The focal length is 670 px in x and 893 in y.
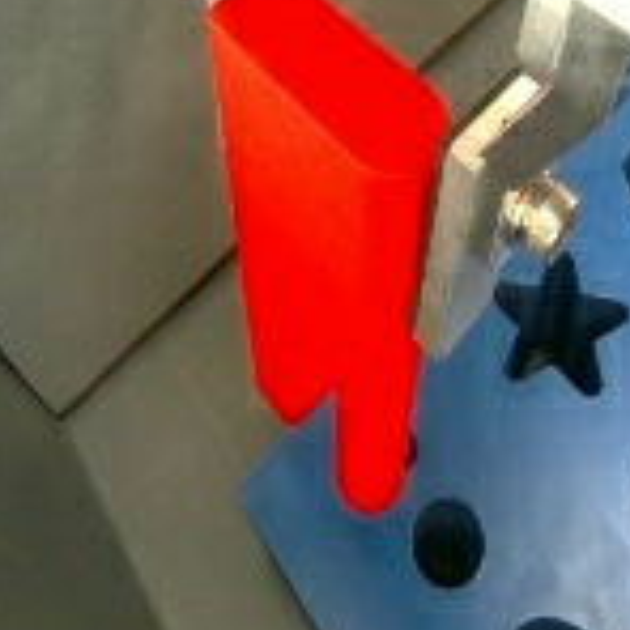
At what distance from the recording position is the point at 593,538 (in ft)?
0.662

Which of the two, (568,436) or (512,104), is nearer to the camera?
(512,104)

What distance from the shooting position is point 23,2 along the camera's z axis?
29.0 centimetres

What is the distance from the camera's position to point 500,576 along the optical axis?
20.1 cm

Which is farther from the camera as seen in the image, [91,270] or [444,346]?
[91,270]

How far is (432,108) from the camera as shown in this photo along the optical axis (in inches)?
4.70

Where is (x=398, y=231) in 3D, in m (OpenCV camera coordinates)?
(0.015, -0.011, 0.121)

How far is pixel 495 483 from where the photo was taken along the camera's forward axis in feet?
0.703

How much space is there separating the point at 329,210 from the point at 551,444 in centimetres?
12.4

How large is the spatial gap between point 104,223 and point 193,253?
43mm

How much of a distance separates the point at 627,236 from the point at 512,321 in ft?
0.152

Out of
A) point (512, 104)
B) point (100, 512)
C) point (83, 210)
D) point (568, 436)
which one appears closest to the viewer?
point (512, 104)

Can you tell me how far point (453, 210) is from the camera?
11.4 centimetres

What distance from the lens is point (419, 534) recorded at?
0.726 feet

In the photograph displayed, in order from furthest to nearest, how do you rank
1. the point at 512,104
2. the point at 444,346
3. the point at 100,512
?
the point at 100,512 → the point at 444,346 → the point at 512,104

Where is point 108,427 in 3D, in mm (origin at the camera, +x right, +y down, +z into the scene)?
(-96, 39, 306)

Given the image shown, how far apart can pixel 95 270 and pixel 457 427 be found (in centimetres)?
17.8

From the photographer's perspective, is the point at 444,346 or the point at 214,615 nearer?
the point at 444,346

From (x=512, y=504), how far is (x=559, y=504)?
1.4 cm

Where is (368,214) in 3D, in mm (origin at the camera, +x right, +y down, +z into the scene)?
(9, -13, 119)

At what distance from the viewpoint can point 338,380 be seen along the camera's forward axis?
0.163 metres

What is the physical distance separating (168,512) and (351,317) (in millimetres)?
172

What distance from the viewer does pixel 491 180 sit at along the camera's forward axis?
0.110m
